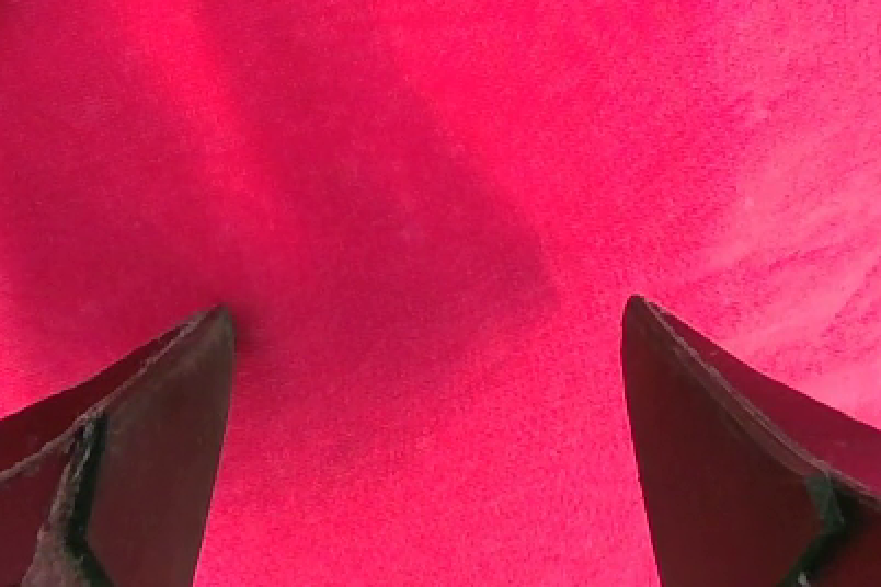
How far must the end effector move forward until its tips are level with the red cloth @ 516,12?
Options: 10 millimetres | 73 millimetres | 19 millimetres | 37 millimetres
37 millimetres

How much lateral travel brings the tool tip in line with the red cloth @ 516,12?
right 16 millimetres

